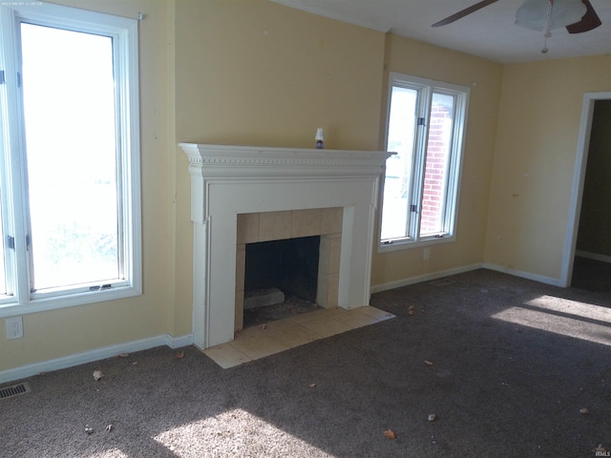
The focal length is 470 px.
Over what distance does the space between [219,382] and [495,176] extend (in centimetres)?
414

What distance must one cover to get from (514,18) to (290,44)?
1.68m

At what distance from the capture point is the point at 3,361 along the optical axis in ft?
8.57

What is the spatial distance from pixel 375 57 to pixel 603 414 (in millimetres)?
2958

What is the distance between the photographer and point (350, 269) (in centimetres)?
395

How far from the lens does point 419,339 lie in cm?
346

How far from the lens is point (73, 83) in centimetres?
270

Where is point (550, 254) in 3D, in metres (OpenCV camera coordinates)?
(2.65, 0.27, 5.07)

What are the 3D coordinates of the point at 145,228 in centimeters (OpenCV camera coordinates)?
(-101, 0, 297)

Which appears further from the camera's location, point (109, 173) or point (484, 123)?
point (484, 123)

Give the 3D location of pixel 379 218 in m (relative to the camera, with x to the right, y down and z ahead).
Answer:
(0.69, -0.09, 4.40)

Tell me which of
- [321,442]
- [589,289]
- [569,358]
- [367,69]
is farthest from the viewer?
[589,289]

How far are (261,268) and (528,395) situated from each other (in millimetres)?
2191

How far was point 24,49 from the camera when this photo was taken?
251 cm

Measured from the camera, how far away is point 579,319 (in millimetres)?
4031

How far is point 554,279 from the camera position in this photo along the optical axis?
505 cm

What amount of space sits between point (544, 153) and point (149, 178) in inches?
163

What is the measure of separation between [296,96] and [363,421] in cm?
224

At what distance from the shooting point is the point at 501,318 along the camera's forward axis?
3984mm

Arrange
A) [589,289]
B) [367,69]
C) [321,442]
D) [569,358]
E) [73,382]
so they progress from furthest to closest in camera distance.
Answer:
[589,289] > [367,69] > [569,358] > [73,382] > [321,442]

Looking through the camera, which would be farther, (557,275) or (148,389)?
(557,275)

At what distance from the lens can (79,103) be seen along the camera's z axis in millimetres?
2736

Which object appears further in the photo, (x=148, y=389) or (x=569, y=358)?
(x=569, y=358)
